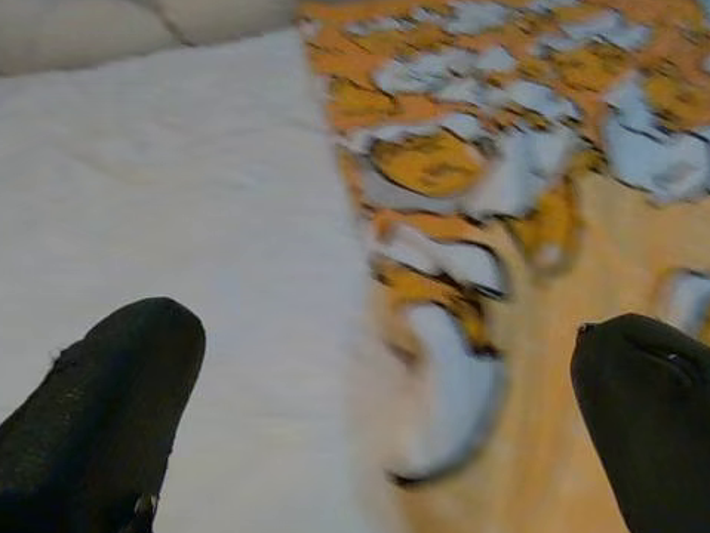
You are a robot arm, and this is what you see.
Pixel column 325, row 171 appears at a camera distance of 62.5 cm.
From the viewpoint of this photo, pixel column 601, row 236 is 42.0 cm away.
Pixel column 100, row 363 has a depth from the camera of 7.4 cm.
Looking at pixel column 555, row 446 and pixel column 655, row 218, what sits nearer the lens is pixel column 555, row 446.
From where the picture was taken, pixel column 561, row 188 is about 47.3 cm away.
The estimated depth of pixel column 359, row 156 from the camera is 60.6 cm.
